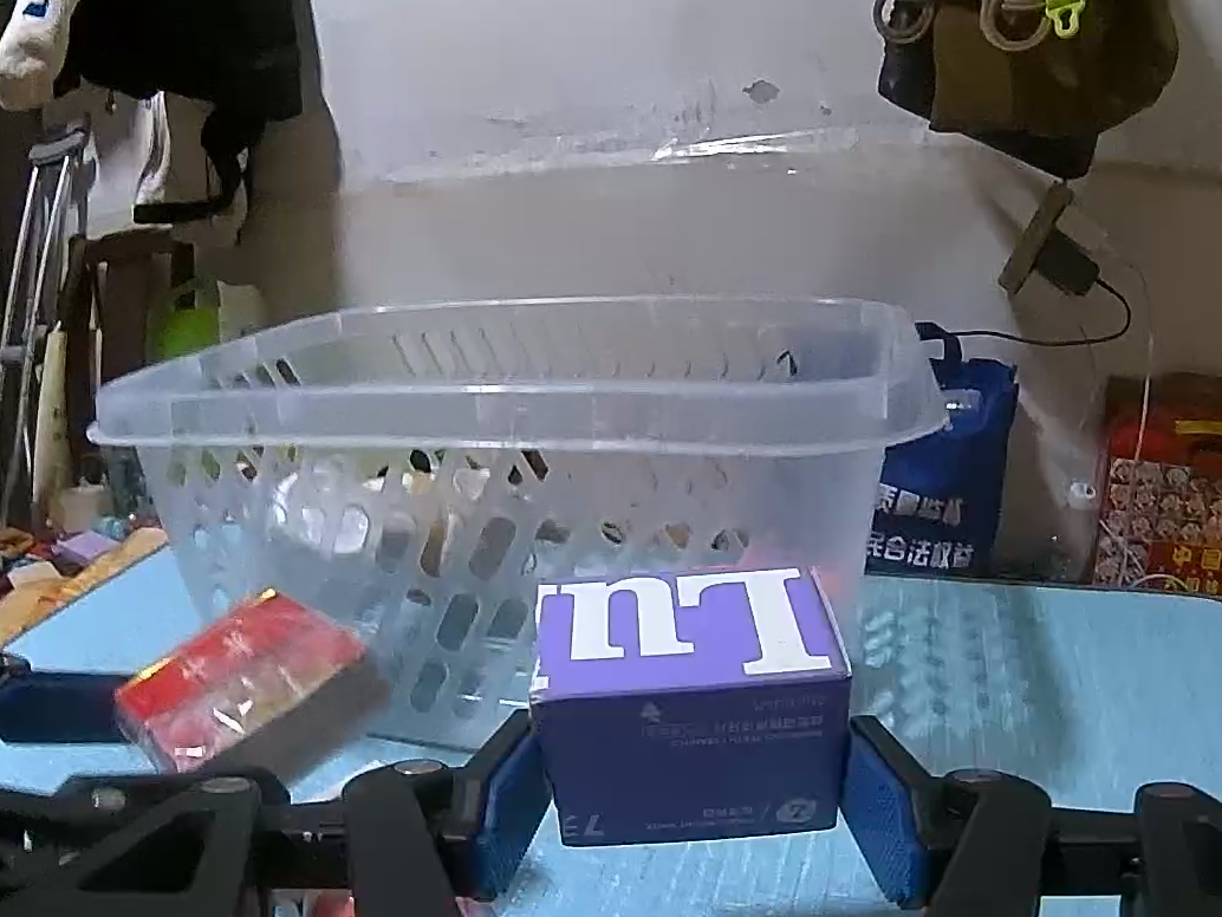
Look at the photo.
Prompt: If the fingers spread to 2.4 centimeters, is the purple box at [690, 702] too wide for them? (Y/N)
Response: Y

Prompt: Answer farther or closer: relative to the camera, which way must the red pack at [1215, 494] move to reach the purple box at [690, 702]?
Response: closer

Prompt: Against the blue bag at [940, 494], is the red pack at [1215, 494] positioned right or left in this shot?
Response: right

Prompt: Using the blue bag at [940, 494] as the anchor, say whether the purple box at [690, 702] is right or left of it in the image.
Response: left

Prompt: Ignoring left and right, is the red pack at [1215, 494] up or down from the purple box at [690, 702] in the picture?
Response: up

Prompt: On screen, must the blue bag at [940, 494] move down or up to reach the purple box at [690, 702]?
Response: down

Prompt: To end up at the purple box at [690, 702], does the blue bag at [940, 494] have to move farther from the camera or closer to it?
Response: closer

